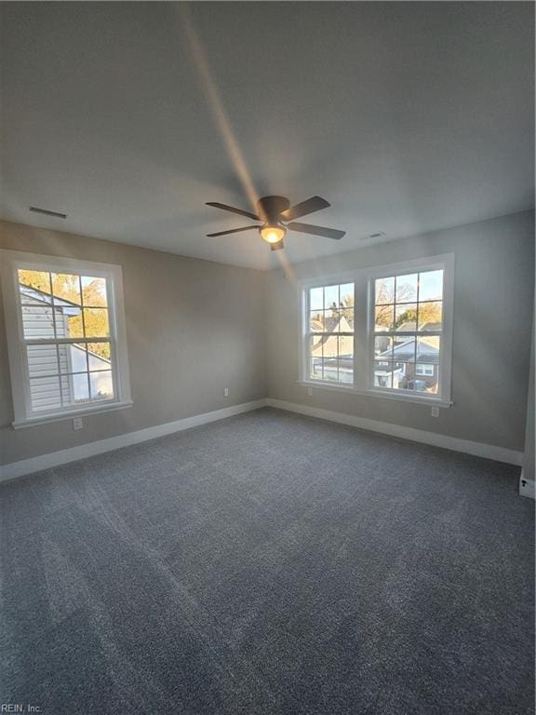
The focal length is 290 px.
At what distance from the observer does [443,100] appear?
1.47m

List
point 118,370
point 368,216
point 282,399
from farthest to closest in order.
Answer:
point 282,399
point 118,370
point 368,216

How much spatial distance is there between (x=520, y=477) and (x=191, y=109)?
3.61 m

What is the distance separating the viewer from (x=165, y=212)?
2746 millimetres

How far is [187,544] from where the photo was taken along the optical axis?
199 centimetres

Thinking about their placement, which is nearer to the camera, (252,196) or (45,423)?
(252,196)

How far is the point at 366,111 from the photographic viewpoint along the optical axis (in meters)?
1.54

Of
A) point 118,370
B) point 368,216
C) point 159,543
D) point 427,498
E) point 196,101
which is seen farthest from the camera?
point 118,370

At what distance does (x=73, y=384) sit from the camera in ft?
11.1

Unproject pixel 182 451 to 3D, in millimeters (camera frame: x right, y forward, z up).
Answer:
(-1024, 3504, -1125)

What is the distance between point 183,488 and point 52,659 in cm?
141

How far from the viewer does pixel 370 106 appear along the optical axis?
1508mm

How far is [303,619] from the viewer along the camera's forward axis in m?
1.45

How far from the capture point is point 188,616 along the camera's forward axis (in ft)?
4.86

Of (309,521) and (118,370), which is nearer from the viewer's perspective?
(309,521)

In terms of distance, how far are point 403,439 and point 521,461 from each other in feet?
3.71

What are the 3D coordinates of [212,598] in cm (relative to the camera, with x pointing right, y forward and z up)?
(-30, 158, -131)

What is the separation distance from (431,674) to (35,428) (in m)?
3.67

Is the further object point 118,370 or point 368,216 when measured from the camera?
point 118,370

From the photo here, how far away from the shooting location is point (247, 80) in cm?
134

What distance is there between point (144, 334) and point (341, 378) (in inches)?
113

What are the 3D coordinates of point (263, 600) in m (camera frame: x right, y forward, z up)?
(-0.02, 1.56, -1.30)

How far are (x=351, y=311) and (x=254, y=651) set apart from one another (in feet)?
12.4
